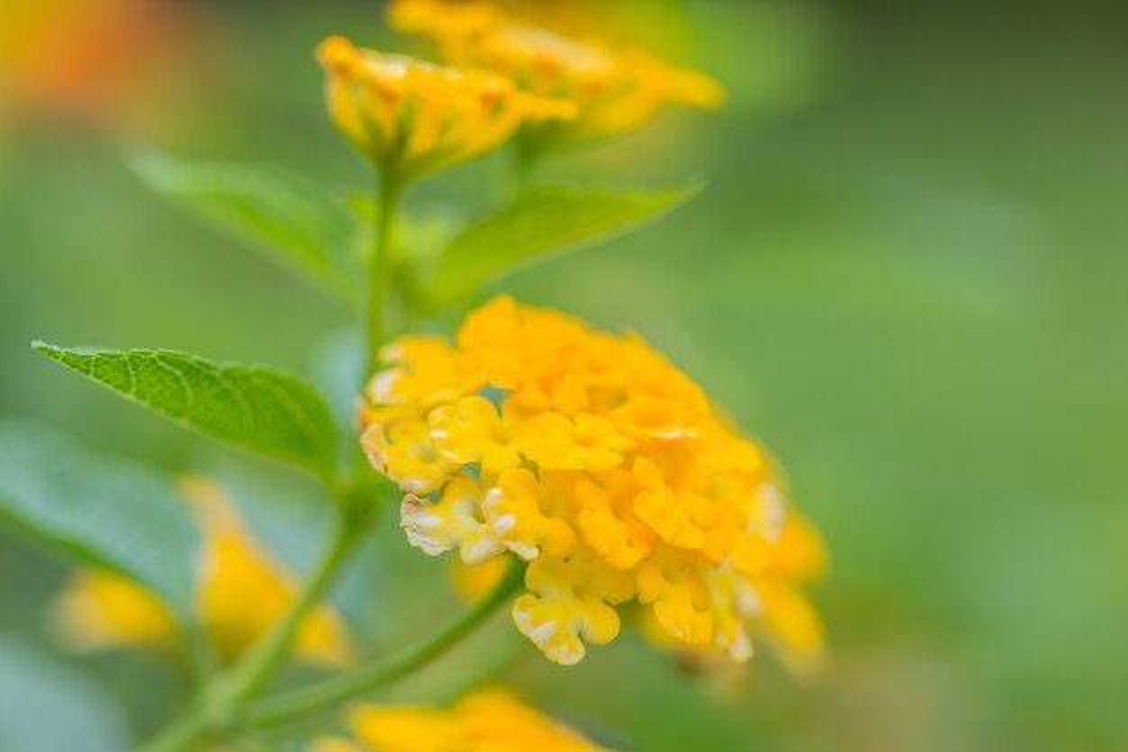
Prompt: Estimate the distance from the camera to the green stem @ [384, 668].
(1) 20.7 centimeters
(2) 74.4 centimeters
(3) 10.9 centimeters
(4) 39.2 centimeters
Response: 1

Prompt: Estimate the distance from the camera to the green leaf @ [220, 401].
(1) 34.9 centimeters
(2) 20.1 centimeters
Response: 2

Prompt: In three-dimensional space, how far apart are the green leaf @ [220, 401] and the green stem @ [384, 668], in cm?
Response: 2.3 centimeters

